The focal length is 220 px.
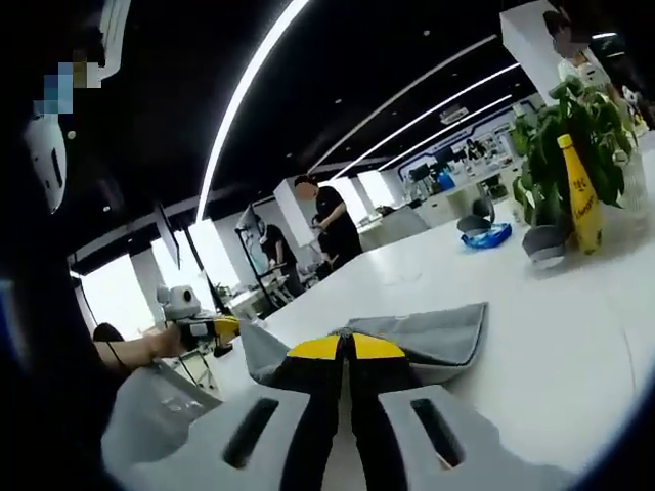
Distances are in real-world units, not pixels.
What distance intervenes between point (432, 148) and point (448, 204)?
3934 mm

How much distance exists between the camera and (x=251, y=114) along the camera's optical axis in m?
2.475

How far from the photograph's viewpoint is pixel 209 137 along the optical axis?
2442 millimetres

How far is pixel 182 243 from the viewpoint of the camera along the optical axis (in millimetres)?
3912

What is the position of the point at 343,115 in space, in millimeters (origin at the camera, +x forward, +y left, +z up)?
(3503, -76, 2253)

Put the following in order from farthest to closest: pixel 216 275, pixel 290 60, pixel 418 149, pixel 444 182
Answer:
1. pixel 418 149
2. pixel 216 275
3. pixel 444 182
4. pixel 290 60

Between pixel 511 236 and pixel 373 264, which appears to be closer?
pixel 511 236

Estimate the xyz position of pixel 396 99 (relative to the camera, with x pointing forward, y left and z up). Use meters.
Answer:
(3.600, -1.154, 2.789)

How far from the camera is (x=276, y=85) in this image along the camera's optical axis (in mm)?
2162

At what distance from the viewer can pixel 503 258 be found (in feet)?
1.344

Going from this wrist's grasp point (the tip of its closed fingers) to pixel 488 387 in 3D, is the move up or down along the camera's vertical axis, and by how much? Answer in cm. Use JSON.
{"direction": "down", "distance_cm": 11.6}

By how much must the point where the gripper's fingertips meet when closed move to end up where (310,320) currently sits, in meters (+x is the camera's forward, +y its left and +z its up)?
(0.565, 0.108, -0.225)

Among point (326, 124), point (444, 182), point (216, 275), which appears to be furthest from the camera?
point (216, 275)

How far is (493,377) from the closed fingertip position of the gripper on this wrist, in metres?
0.206

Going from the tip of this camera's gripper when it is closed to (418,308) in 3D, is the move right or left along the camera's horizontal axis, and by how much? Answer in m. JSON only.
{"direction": "right", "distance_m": 0.163}

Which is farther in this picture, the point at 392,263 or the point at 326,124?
the point at 326,124

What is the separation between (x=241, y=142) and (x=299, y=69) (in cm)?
156.5

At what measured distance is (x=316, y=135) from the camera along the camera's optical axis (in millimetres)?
3879

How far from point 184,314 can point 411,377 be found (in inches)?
16.31

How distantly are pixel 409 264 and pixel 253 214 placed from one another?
181.6cm

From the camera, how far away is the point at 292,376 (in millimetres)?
65

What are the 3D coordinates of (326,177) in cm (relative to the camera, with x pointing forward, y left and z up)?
(571.7, 33.1, 165.1)

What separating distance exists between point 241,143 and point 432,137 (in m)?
5.225

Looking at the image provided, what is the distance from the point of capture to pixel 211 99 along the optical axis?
180.9cm

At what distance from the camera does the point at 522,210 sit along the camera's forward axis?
459mm

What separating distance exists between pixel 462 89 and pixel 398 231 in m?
4.640
